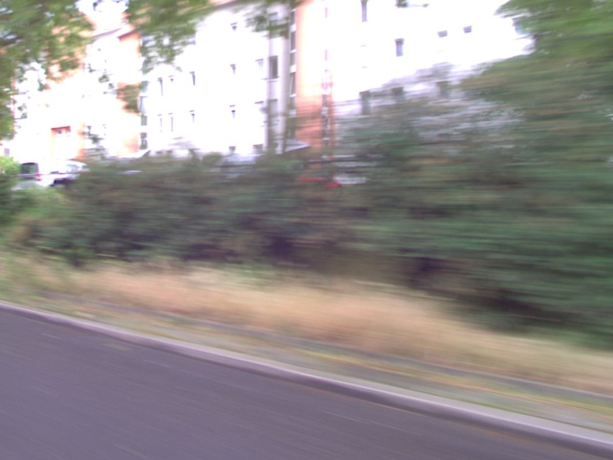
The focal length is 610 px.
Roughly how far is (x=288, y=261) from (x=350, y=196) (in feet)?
4.89

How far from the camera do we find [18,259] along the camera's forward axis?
8.21 meters

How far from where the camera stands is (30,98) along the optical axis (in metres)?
17.8

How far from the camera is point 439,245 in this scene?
18.4ft

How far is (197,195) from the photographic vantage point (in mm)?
6974

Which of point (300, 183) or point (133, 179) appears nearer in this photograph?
point (300, 183)

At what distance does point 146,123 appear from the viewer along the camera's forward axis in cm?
4662

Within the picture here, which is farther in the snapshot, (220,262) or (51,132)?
(51,132)

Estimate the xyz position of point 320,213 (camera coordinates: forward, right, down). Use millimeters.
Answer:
(6325, 126, -163)

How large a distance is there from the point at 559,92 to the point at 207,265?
434 centimetres

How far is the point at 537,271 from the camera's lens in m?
4.94

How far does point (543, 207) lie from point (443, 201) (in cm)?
79

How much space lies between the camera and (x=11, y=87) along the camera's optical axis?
13.7 m

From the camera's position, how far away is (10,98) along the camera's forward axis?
14342 mm

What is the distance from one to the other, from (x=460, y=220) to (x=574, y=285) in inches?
36.1

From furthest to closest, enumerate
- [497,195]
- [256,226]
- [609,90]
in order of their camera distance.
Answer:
1. [256,226]
2. [497,195]
3. [609,90]

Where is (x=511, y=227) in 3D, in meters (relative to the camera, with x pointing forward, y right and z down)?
(5.11, 1.58, -0.03)

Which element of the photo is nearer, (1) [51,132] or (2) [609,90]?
(2) [609,90]

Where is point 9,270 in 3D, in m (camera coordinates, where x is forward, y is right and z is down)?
(8.23, -4.19, 0.58)

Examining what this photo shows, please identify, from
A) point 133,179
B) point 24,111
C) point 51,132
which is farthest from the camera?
point 51,132

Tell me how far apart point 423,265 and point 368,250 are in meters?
0.82

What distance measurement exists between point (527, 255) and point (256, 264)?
115 inches

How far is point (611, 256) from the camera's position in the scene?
4.81 m
